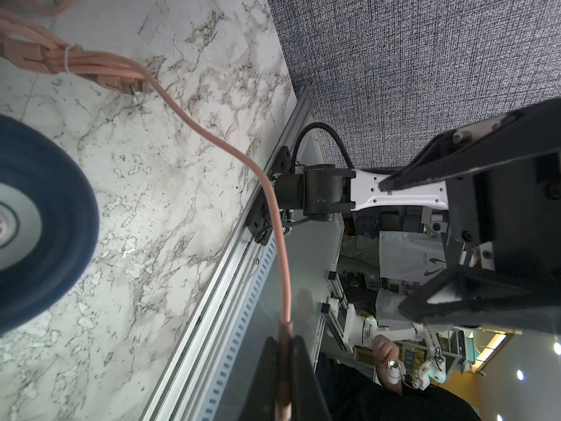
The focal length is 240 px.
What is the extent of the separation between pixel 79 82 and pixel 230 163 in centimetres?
19.6

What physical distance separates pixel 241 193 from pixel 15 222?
310 mm

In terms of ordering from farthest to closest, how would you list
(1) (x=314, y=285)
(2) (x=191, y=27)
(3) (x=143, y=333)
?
(1) (x=314, y=285) → (2) (x=191, y=27) → (3) (x=143, y=333)

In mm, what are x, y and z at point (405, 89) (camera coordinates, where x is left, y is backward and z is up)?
(-284, -549, 258)

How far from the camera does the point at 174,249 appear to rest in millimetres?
278

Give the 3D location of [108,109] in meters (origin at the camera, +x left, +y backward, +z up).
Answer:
(0.152, -0.209, 0.084)

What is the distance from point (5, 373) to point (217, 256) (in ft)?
0.70

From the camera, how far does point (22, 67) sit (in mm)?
158

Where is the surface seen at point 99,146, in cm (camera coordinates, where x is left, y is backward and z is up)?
(15.7, -20.4, 5.1)

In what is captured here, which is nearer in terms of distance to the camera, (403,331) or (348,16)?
(348,16)

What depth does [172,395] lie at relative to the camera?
0.28 metres

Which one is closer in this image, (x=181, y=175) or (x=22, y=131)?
(x=22, y=131)

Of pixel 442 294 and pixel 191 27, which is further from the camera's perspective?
pixel 191 27

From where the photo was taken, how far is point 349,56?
53.6 cm

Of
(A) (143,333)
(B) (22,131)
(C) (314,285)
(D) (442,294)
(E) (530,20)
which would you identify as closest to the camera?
(B) (22,131)

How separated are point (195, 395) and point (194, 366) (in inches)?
1.50

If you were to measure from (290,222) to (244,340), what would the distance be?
22.2 centimetres

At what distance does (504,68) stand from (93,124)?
68.4cm

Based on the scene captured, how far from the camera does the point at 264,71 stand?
0.44m

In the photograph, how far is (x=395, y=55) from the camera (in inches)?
20.13

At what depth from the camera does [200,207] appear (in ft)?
1.02

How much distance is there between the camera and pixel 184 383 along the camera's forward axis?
297 millimetres

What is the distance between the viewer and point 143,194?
0.24m
